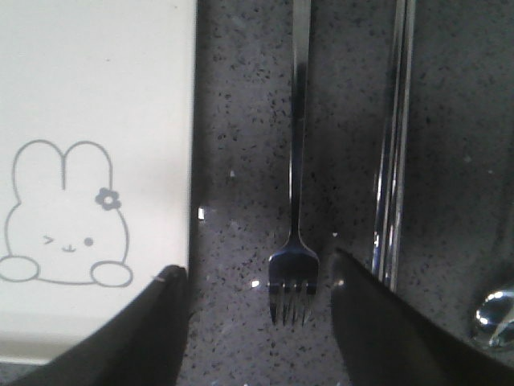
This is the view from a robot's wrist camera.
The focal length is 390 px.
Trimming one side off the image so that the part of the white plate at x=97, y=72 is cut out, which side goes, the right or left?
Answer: left
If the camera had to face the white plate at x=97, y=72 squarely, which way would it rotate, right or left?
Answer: left
